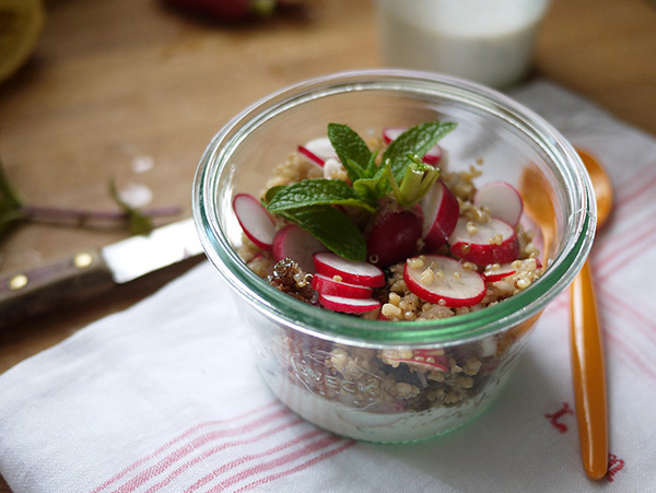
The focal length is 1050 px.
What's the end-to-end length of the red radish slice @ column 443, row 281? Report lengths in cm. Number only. 2.2
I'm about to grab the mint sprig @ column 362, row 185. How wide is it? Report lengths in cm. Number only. 5.1
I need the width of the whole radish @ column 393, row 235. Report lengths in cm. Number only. 2.0
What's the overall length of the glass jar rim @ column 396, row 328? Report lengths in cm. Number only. 10.4
